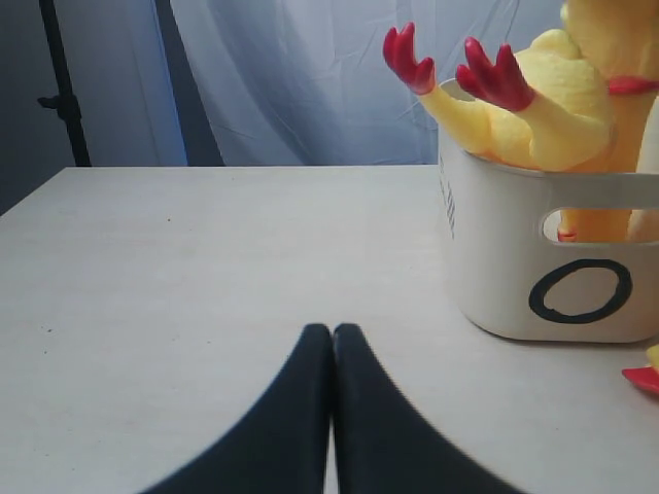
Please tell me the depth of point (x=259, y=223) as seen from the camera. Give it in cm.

57.9

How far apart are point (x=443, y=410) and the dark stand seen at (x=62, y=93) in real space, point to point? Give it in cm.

76.9

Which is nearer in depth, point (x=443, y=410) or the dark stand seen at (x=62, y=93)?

point (x=443, y=410)

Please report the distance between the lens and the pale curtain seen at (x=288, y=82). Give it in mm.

933

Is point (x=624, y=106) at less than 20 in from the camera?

yes

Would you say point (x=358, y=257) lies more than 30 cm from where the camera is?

yes

